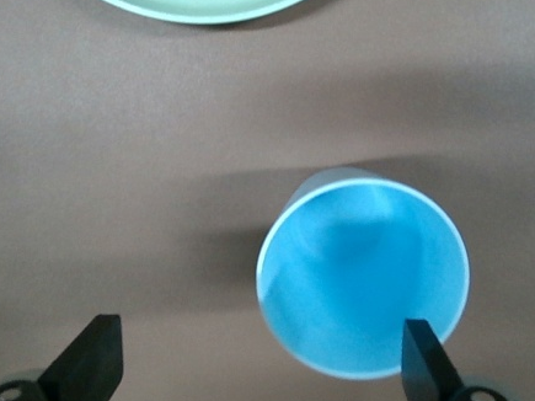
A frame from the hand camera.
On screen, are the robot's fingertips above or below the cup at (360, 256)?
below
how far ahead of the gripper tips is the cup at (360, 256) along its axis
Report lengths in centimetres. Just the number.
8.9
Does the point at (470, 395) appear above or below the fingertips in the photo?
below
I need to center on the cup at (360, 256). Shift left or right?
right
